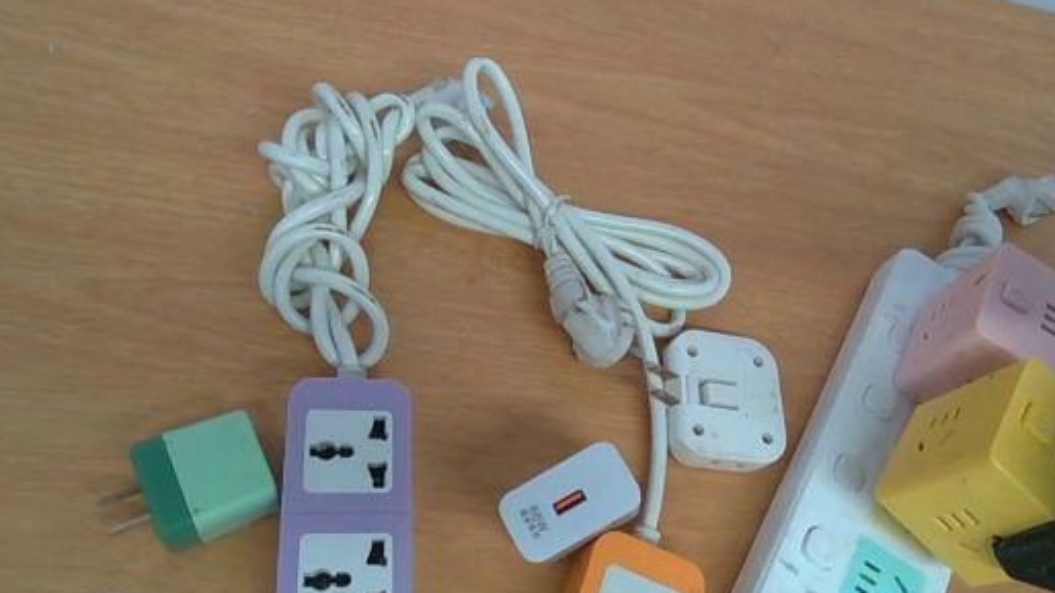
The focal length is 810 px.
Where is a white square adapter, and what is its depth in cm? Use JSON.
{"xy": [583, 497], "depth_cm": 29.9}
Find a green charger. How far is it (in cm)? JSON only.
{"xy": [204, 477], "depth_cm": 30.0}
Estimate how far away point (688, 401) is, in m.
0.373
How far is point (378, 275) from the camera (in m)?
0.383
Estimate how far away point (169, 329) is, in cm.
34.9
